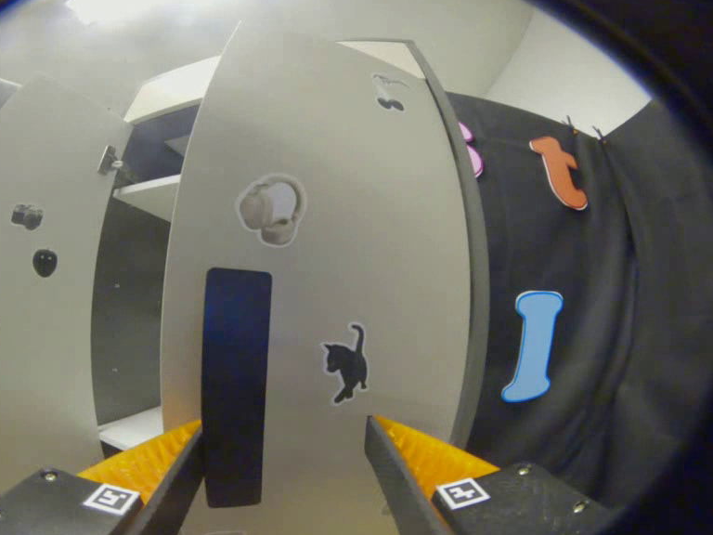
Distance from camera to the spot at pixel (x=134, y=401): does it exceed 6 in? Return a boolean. True
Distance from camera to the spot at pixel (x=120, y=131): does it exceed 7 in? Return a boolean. True
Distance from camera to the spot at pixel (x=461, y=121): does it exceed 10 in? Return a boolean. True
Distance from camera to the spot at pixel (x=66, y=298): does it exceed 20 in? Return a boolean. False
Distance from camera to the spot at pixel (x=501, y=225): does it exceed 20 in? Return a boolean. True
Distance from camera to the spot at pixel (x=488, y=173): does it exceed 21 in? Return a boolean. True
